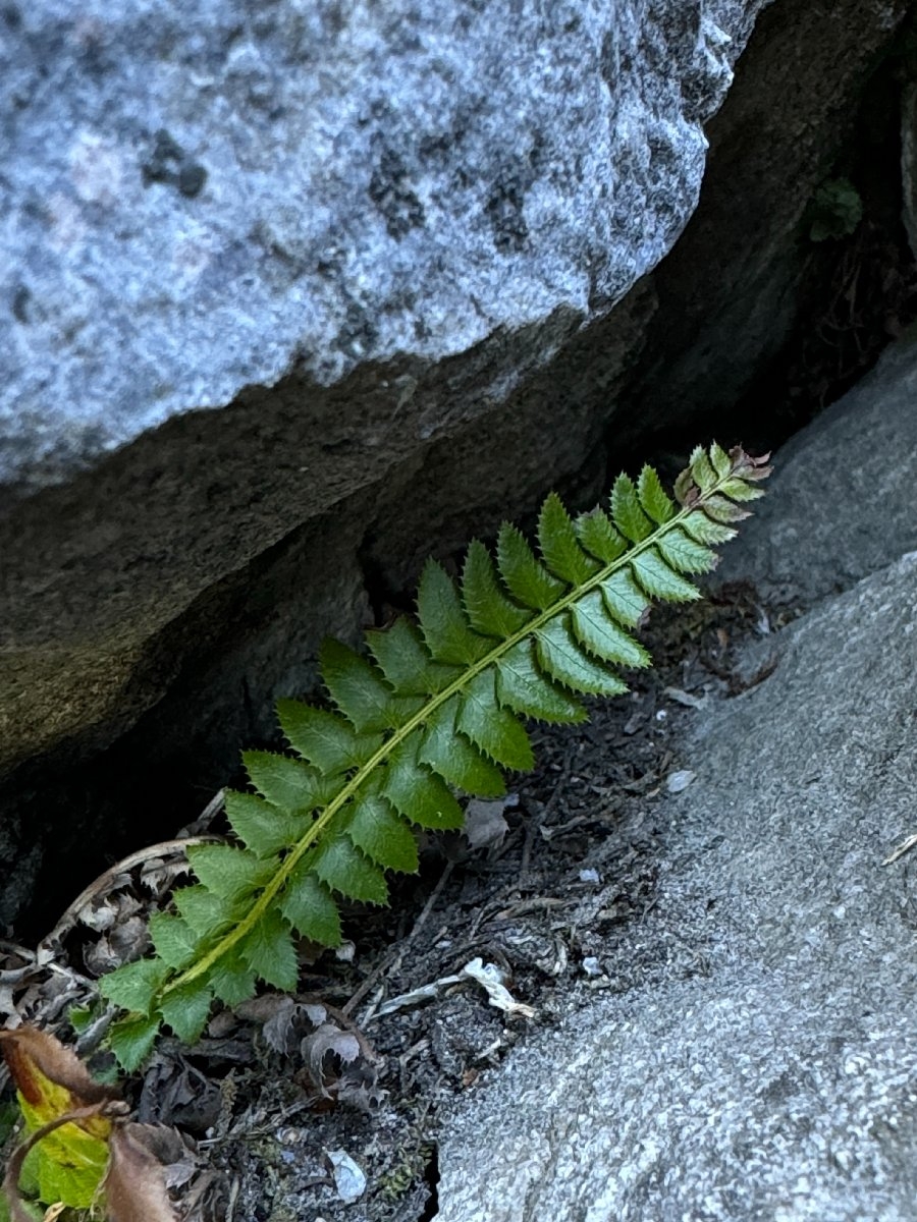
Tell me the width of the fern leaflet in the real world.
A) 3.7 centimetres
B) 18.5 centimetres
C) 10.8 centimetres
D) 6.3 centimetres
A
